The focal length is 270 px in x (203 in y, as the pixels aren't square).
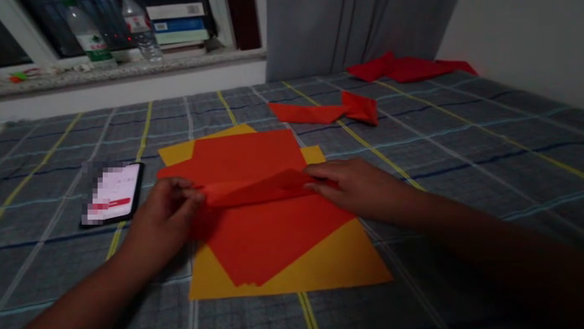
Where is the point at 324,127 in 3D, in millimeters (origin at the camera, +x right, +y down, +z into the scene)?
(68, -108, 585)

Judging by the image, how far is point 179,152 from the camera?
52.3 centimetres

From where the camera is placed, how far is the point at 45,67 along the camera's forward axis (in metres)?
0.680

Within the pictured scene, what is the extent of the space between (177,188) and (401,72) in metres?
0.752

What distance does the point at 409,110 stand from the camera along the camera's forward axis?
62.7 cm

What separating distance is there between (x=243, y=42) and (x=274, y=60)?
117mm

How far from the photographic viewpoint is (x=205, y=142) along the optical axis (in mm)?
558

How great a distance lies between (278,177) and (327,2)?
2.217ft

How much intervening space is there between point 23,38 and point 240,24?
2.057ft

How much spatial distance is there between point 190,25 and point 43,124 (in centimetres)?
58.2

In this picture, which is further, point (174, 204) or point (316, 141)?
point (316, 141)

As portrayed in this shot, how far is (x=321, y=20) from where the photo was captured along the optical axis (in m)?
0.706

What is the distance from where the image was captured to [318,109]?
0.611 m

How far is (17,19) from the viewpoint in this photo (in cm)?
57.6

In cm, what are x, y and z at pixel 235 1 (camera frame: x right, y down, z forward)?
(-14.6, -57.8, 64.4)

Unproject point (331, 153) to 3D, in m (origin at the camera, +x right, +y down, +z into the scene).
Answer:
(0.068, -0.027, 0.500)

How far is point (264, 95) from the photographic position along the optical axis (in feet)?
2.465

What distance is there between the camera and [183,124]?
623mm

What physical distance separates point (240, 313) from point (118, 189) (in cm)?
31.1
